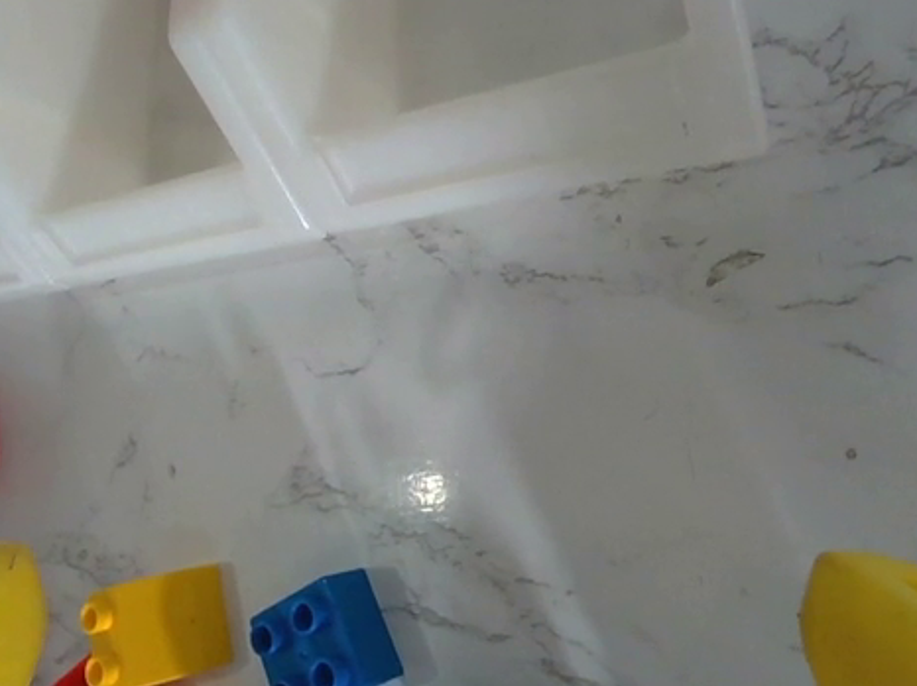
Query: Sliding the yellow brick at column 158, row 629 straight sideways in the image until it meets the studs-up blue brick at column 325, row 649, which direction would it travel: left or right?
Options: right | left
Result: right
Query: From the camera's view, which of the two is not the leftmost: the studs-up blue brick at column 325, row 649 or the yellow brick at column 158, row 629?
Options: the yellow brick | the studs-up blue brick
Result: the studs-up blue brick
